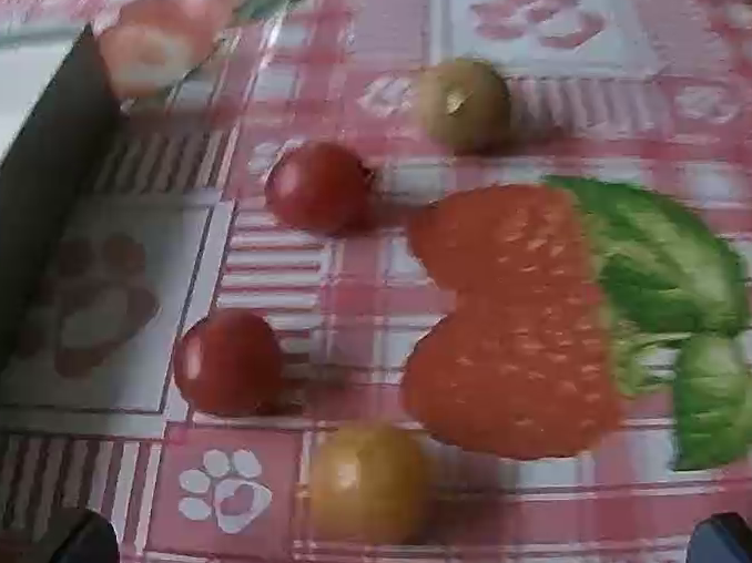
The round tan fruit located at (461,98) — depth?
168 mm

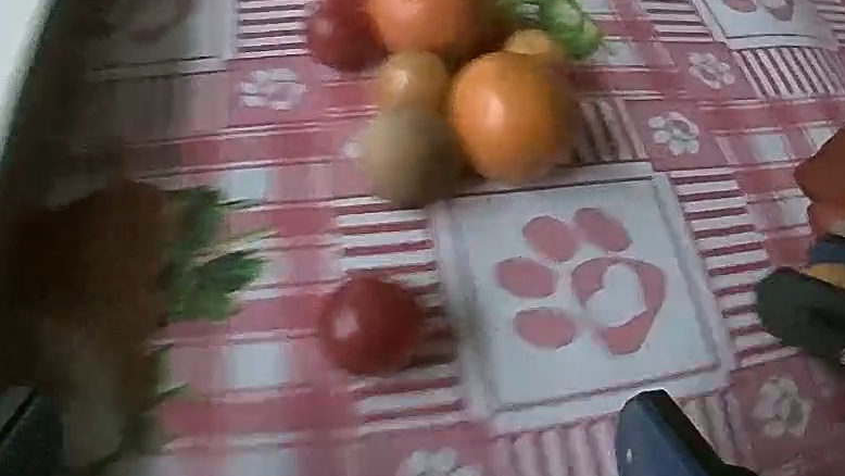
The tomato located at (369,323) — depth?
146 mm

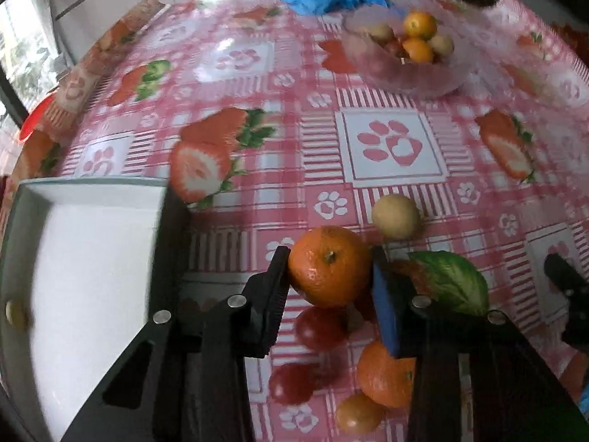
The small yellow fruit located at (397,217) — depth?
134 mm

